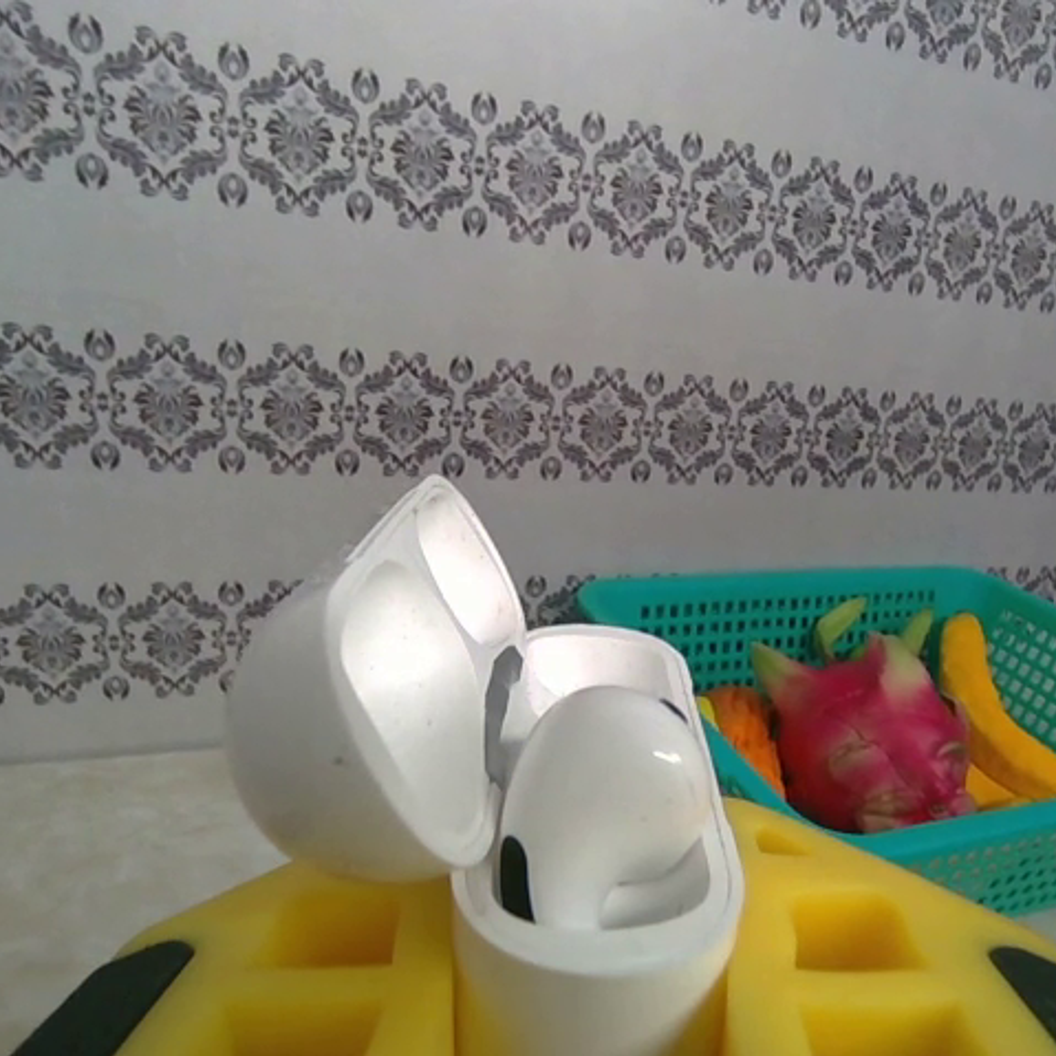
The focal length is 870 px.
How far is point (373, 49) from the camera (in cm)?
41.4
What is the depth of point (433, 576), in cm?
8.2
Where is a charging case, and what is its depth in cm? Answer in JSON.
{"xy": [391, 688], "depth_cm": 6.0}
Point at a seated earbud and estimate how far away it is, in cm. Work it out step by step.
Location: (607, 803)
Edge pixels: (510, 784), (698, 840)
Size in pixels = sqrt((698 - 510)^2 + (840 - 784)^2) = 196 px
True size ≈ 1.4 cm
Depth = focal length * true size / size in pixels = 870 * 1.4 / 196 = 6.2 cm
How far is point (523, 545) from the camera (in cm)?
53.6
